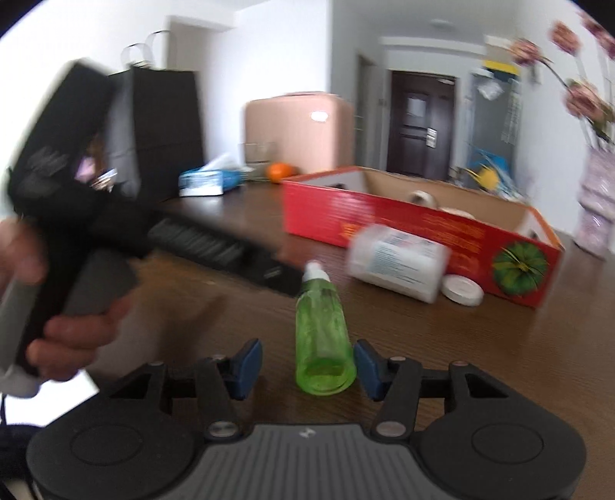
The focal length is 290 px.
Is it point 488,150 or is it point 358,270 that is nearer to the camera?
point 358,270

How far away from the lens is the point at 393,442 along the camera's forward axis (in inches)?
2.07

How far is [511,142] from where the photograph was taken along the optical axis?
214.6cm

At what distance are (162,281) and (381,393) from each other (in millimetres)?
240

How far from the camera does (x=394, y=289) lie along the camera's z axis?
241mm

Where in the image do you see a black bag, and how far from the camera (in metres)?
(161, 127), 0.500 metres

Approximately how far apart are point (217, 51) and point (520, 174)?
377.2cm

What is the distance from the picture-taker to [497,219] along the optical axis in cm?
39.7

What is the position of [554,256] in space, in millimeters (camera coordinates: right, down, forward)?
(230, -20, 194)

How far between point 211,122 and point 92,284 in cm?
393.3

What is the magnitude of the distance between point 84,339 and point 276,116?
2.378 ft

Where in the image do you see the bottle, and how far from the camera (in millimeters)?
[323,339], 130 millimeters

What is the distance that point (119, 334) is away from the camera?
0.18 meters

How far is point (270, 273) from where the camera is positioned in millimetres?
140

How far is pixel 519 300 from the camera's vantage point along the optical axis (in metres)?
0.23

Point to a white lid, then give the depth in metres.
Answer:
(463, 290), 0.236 metres

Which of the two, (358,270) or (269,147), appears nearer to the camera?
(358,270)

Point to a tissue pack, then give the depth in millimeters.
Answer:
[207,180], 565 millimeters

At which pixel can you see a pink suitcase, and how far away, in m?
[300,130], 0.663 m

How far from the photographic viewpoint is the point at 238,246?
129 mm

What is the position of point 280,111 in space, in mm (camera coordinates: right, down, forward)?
(-74, -437, 659)

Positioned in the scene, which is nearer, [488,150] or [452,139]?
[488,150]
